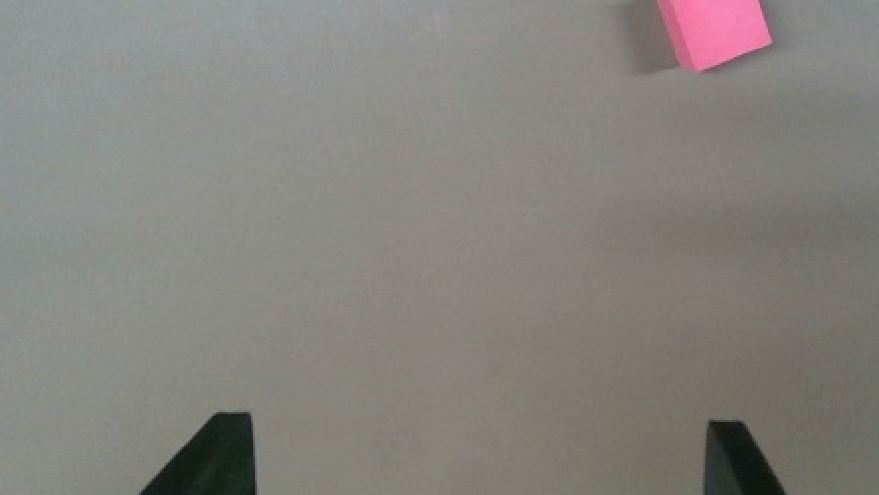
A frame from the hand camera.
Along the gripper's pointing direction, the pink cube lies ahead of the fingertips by 39.9 cm.
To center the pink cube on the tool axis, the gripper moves 14.2 cm to the right and 14.0 cm up.
